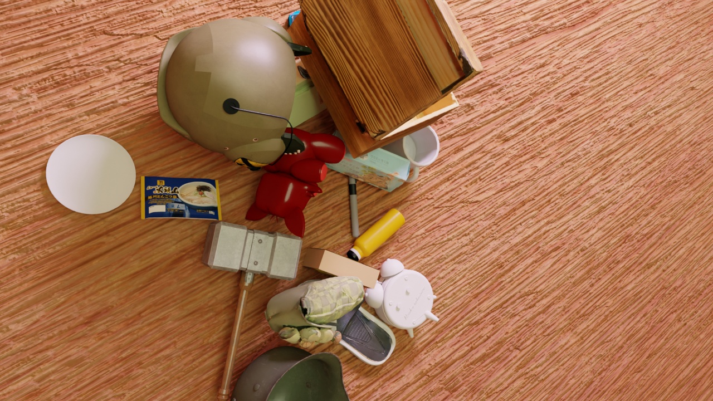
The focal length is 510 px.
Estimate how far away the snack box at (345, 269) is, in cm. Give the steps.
Opposite edges: (303, 254), (377, 279)
Actual size ≈ 15.6 cm
Size in the image = √((377 − 303)² + (279 − 254)²) = 78 px
Depth = focal length × actual size ÷ size in the image = 510 × 15.6 ÷ 78 = 102.0 cm
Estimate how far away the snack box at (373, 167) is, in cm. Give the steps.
Opposite edges: (327, 163), (410, 167)
Actual size ≈ 17.0 cm
Size in the image = √((410 − 327)² + (167 − 163)²) = 83 px
Depth = focal length × actual size ÷ size in the image = 510 × 17.0 ÷ 83 = 104.5 cm
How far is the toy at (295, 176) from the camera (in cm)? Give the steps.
Opposite edges: (337, 137), (289, 230)
Actual size ≈ 19.6 cm
Size in the image = √((337 − 289)² + (230 − 137)²) = 105 px
Depth = focal length × actual size ÷ size in the image = 510 × 19.6 ÷ 105 = 95.2 cm
